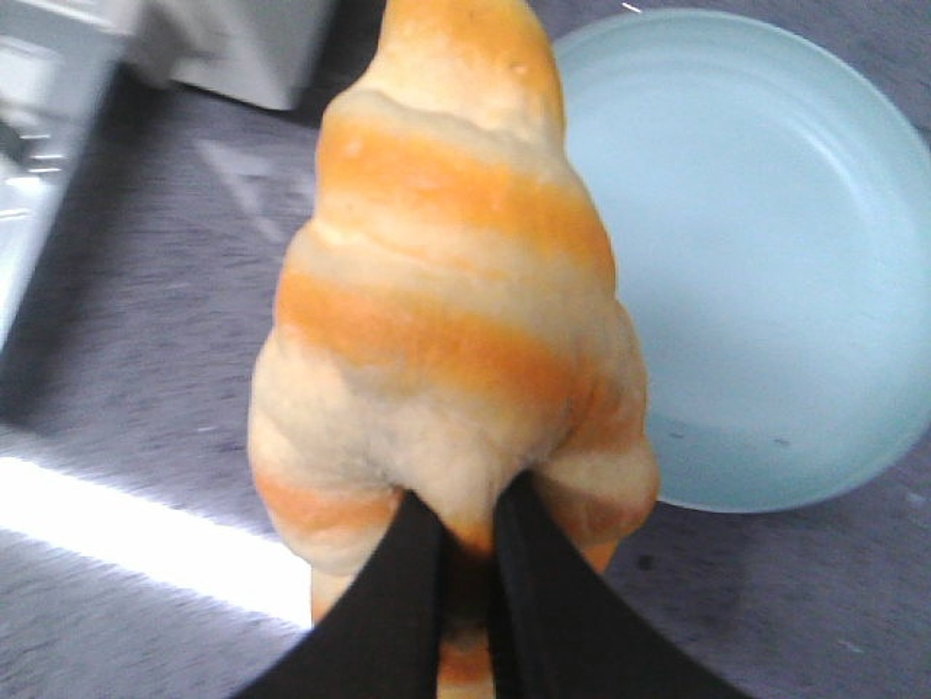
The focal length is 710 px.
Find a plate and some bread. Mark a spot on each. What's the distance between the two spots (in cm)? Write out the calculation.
Plate: pixel (758, 181), depth ~ 31.5 cm
Bread: pixel (451, 350), depth ~ 11.5 cm
Difference across the image ~ 14.7 cm
Depth difference = 31.5 - 11.5 = 20.0 cm
Distance = sqrt(difference across the image**2 + depth difference**2) = sqrt(14.7**2 + 20.0**2) = 24.8 cm
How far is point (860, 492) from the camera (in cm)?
29.6
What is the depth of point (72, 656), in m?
0.27
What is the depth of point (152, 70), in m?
0.24
